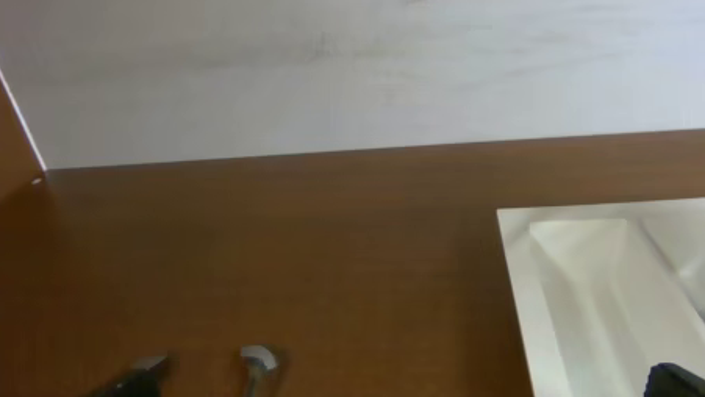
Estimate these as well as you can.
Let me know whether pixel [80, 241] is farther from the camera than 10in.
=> Yes.
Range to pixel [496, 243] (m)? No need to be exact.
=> Around 0.42m.
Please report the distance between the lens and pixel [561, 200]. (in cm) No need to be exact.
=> The camera is 46cm from pixel [561, 200].
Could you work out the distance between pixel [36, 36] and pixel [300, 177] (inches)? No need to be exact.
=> Best guess: 14in.
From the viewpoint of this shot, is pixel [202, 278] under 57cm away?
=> Yes.
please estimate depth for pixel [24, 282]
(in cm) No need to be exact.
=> 47cm, roughly.
